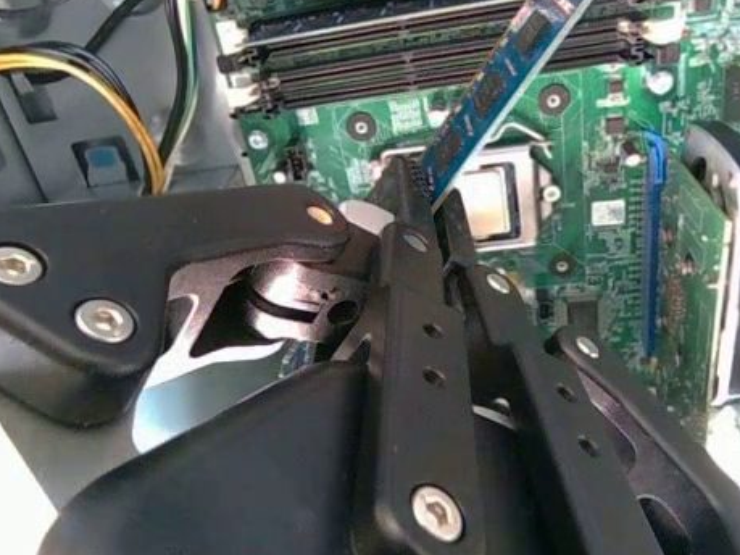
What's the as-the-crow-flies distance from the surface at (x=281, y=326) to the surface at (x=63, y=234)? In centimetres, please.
4 cm

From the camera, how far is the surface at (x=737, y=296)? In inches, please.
8 in

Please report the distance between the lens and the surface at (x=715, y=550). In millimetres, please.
91 mm

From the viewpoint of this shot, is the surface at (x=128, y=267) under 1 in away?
no

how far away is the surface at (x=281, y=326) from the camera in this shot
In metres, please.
0.12 m

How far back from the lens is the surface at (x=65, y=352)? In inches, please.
3 in

